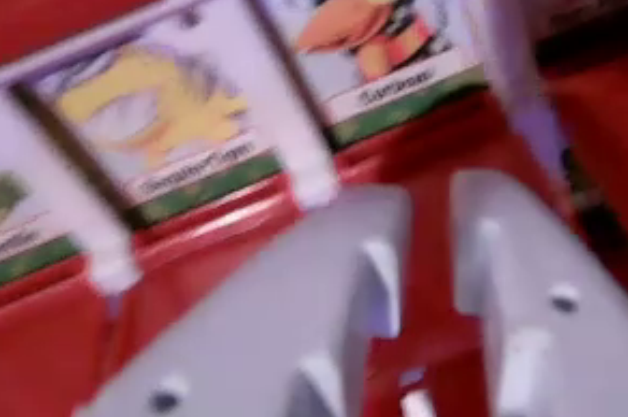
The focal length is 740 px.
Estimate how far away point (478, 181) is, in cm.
7.4
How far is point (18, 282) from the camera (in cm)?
11.2
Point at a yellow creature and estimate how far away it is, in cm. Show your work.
Position in the image: (153, 123)
Edges: (89, 75), (224, 143)
Apparent size = √((224 - 89)² + (143 - 75)²) = 151 px
Real size ≈ 2.0 cm
Distance = focal length · real size / apparent size = 740 · 2.0 / 151 = 9.8 cm
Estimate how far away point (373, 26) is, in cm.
10.0
